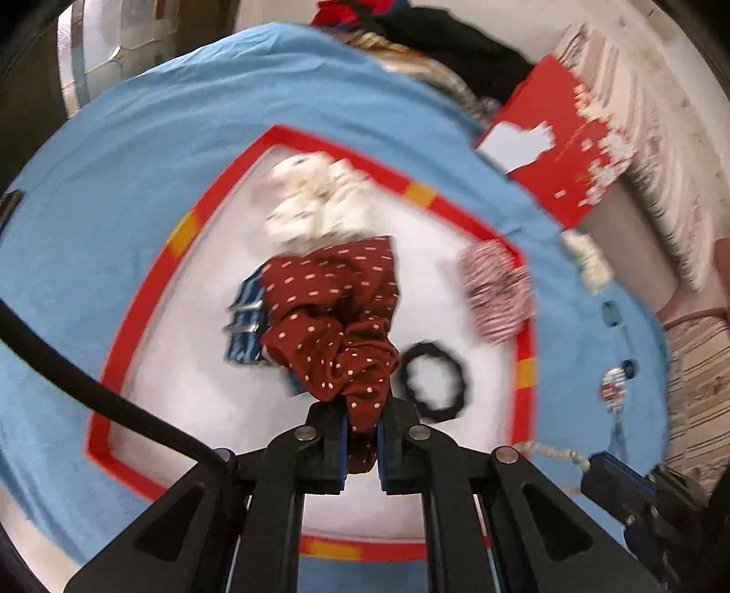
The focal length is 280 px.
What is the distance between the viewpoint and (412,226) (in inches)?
8.91

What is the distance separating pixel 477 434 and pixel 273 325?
0.527 feet

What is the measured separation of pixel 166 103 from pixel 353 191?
0.255 m

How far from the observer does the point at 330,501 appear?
126mm

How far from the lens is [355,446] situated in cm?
9.3

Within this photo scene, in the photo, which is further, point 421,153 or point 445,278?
point 421,153

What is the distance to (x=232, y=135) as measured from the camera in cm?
20.3

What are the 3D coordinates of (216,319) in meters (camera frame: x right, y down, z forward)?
(-0.082, 0.008, 0.142)

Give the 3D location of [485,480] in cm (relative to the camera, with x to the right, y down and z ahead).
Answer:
(3.5, 5.0, 6.4)

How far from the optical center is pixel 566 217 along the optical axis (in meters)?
0.382

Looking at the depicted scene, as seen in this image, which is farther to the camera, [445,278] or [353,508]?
[445,278]

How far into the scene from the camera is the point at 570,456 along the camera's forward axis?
0.205 m

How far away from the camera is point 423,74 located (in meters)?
0.371

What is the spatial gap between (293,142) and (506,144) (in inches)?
13.01

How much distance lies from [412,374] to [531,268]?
0.223 m

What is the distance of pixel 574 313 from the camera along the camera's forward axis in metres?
0.293

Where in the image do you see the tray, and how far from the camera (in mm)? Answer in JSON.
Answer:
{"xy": [137, 320], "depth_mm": 113}

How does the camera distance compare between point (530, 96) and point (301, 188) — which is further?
point (530, 96)
